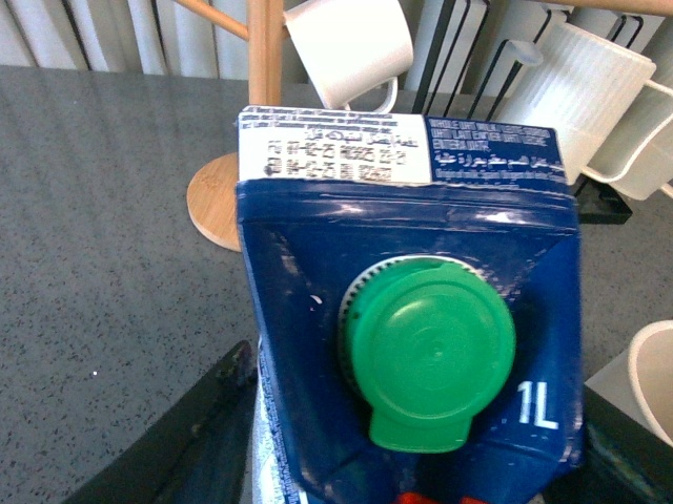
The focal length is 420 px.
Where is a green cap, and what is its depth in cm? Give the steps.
Pixel: (426, 352)
Edge pixels: (429, 259), (429, 453)
Span in pixels = 453 - 259 = 194 px
Real span ~ 3.1 cm
Depth = focal length * real span / span in pixels = 420 * 3.1 / 194 = 6.7 cm
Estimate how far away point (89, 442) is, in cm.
21.9
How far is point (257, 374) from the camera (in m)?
0.094
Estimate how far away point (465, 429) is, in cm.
6.8
